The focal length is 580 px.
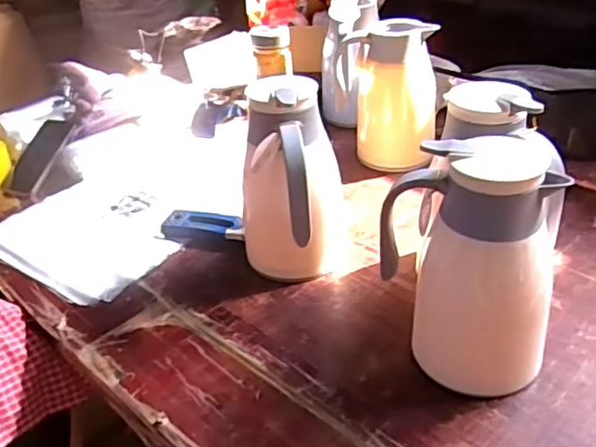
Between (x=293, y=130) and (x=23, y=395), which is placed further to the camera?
(x=23, y=395)

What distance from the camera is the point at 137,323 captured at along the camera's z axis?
0.73 m

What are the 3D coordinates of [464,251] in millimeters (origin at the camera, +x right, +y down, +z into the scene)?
(159, 27, 550)

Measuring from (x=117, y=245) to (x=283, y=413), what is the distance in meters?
0.40

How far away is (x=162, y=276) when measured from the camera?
799mm

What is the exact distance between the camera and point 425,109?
952mm

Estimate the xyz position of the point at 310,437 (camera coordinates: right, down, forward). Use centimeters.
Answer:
(1.2, 20.9, 56.9)

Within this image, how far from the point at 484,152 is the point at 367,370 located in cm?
27.0

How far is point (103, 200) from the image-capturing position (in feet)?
3.18

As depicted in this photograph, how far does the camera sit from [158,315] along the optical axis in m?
0.74

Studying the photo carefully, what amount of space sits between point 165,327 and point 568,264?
519 mm

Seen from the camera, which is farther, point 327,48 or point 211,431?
point 327,48

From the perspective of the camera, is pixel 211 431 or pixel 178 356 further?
pixel 178 356

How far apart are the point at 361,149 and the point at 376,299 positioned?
14.80 inches

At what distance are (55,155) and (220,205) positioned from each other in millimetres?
328

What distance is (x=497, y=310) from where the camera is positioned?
1.828ft

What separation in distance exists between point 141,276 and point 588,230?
0.62 meters

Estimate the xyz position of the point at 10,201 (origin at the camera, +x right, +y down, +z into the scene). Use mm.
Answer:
(-484, -37, 998)

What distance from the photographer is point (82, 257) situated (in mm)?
841

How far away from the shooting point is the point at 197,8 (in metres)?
2.41

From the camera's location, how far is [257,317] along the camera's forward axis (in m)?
0.72

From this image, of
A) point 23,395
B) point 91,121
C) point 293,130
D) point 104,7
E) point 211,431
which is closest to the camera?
point 211,431

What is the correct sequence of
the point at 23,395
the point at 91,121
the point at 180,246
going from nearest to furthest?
the point at 23,395 < the point at 180,246 < the point at 91,121
